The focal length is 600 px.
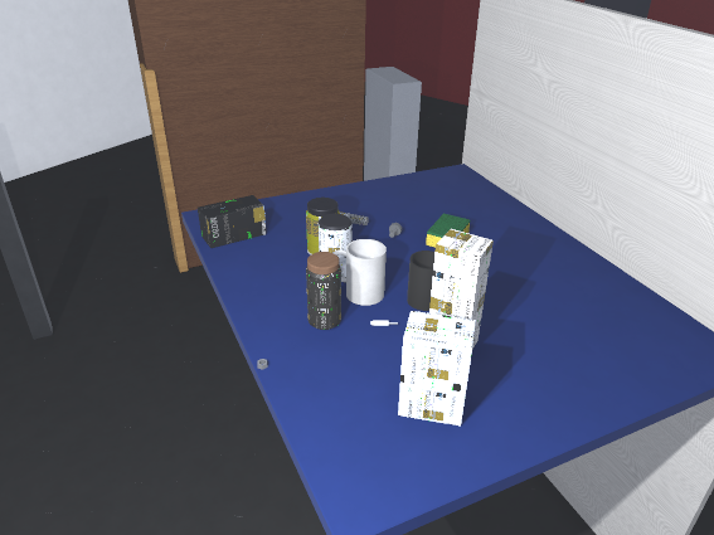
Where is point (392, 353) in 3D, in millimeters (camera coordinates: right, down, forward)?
(62, 149, 1042)

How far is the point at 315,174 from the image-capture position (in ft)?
8.682

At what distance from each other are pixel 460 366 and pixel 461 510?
944mm

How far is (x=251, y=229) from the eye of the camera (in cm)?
136.1

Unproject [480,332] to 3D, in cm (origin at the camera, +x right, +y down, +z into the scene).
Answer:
(22.6, 12.0, 109.1)

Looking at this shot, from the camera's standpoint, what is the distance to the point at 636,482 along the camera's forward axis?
4.504 ft

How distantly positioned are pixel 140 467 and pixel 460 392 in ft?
4.017

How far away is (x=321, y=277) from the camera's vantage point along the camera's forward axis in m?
1.029

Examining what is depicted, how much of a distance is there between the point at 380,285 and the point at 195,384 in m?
1.106

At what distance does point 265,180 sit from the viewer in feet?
8.406

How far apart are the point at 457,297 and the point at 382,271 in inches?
8.09

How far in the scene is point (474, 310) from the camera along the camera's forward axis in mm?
978

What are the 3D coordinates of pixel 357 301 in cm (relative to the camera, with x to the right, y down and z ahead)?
(0.1, 6.6, 116.0)

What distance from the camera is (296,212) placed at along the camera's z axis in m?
1.484

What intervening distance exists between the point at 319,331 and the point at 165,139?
1482 millimetres

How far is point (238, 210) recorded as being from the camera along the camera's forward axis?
1.324 m

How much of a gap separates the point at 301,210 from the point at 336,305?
0.477 metres

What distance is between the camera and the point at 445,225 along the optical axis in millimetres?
1361
